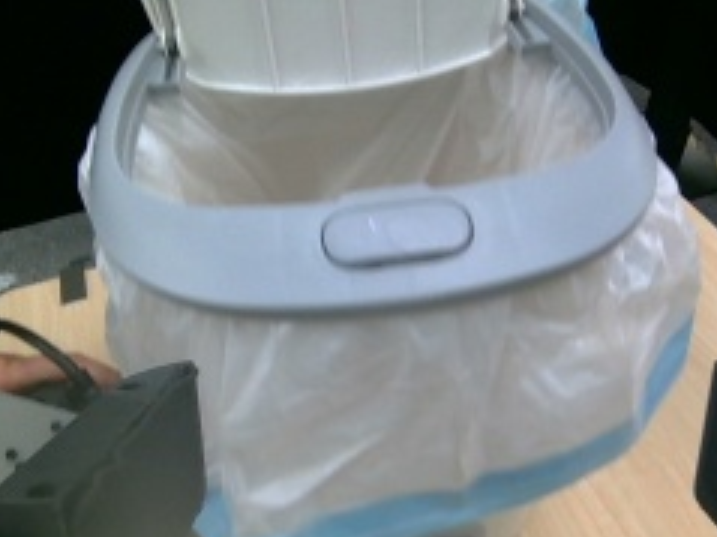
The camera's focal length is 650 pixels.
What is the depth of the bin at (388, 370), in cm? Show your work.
Physical size ≈ 18.5 cm
Edges: (108, 313), (683, 205)
Apparent size = √((683 − 108)² + (313 − 205)²) = 585 px
Depth = focal length × physical size / apparent size = 650 × 18.5 / 585 = 20.6 cm
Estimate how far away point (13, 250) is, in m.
1.63
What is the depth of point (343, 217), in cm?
18.3
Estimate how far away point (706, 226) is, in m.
0.56
